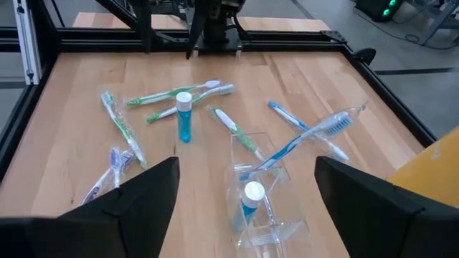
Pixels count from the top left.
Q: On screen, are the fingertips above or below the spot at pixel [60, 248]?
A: above
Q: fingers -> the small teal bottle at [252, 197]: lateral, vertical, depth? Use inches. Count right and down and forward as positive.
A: +0.6, +4.0, +4.3
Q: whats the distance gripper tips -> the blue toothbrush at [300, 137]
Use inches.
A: 6.6
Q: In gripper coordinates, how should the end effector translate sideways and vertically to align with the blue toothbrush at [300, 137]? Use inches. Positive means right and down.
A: +2.7, +1.9
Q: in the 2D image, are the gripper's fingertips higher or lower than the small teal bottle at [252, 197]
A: higher
